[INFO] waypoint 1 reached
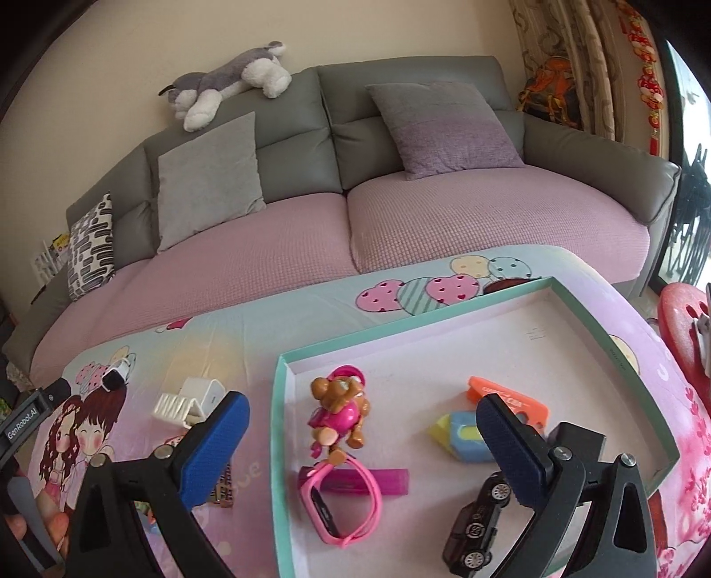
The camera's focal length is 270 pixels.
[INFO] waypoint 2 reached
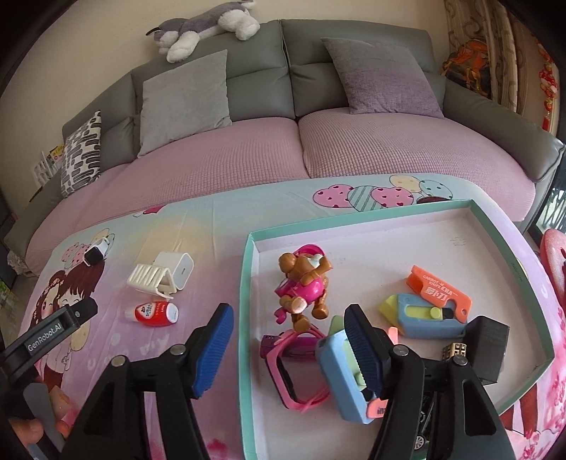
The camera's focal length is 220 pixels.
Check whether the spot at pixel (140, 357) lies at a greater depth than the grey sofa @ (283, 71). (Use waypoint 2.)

no

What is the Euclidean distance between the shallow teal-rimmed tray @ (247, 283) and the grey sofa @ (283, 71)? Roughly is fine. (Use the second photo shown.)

0.91 metres

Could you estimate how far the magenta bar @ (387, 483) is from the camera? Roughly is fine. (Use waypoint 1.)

0.16 metres

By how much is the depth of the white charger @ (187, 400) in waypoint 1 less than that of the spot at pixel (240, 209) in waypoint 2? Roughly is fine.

0.10 metres

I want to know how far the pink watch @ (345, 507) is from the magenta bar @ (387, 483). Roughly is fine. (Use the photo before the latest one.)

0.04 metres

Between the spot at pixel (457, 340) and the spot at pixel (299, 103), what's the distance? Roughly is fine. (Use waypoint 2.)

0.90 metres

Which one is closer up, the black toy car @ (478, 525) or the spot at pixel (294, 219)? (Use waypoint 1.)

the black toy car @ (478, 525)

